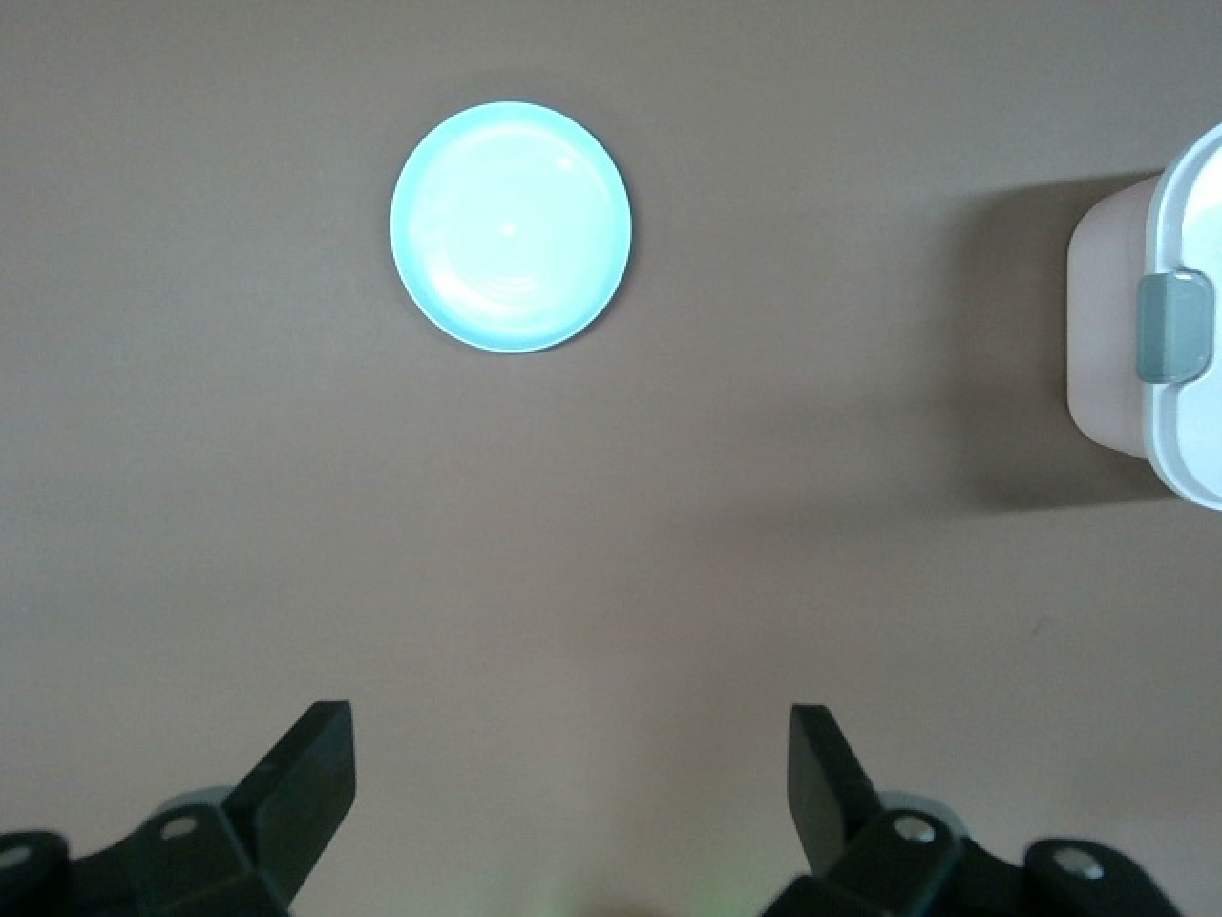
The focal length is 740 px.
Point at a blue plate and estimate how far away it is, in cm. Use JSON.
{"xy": [510, 228], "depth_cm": 57.5}
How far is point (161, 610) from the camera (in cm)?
64.1
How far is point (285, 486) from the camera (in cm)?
61.9
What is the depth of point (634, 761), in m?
0.654
